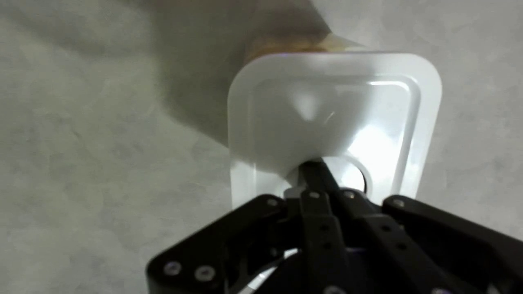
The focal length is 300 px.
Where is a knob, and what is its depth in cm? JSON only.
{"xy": [347, 173], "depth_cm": 17.4}
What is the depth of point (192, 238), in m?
0.10
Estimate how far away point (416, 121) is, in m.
0.16
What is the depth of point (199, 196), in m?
0.38
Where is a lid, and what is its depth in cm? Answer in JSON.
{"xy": [282, 110], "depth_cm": 15.5}
